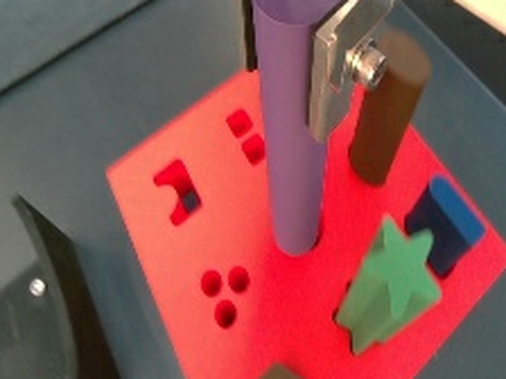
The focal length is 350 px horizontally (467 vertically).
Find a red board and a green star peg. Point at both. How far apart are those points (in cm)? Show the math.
Red board: at (285, 305), depth ≈ 24.9 cm
Green star peg: at (394, 285), depth ≈ 15.5 cm
Gap across the image ≈ 5.9 cm
Depth gap = 24.9 - 15.5 = 9.4 cm
Total distance = √(gap across the image² + depth gap²) = √(5.9² + 9.4²) = 11.1 cm
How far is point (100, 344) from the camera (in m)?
0.273
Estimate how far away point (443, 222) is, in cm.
22.4
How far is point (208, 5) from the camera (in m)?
0.433
